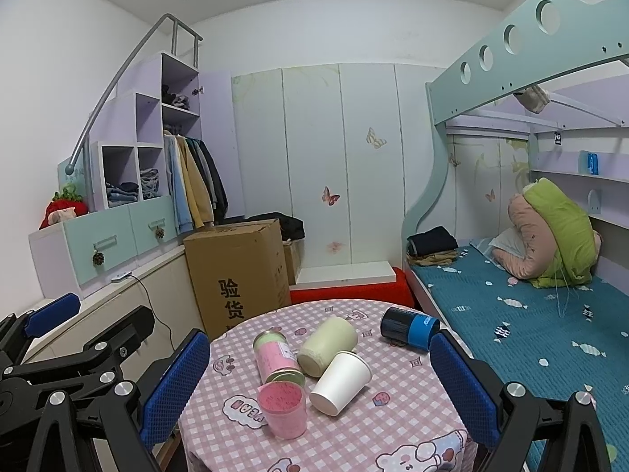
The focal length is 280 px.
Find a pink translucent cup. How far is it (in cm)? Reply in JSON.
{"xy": [284, 411], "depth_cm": 30.9}
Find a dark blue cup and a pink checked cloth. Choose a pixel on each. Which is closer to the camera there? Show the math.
Dark blue cup: at (408, 333), depth ≈ 48.7 cm
Pink checked cloth: at (408, 428), depth ≈ 31.7 cm
Compare the depths: 31.7 < 48.7
Closer to the camera: pink checked cloth
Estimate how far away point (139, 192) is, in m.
1.091
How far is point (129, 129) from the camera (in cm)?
100.2
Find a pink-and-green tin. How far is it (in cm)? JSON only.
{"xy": [276, 362], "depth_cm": 41.4}
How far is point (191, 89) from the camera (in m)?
1.591
